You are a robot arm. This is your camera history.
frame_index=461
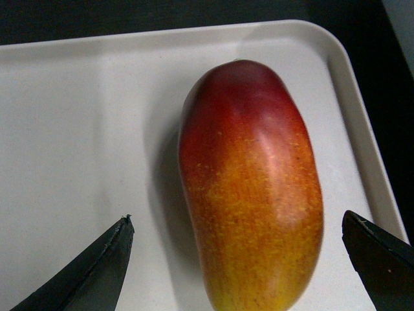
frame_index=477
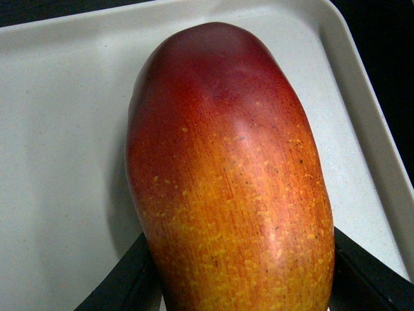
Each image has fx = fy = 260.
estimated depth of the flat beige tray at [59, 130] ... 0.125m
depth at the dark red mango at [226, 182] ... 0.063m
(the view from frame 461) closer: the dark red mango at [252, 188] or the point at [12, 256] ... The dark red mango at [252, 188]
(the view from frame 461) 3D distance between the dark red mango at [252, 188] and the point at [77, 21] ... 0.168m
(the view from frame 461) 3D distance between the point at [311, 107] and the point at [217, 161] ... 0.098m
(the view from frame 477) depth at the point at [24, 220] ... 0.115m
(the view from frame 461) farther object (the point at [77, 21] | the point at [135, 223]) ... The point at [77, 21]
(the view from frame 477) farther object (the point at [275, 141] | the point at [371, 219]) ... The point at [371, 219]
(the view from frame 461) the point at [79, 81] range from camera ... 0.164m
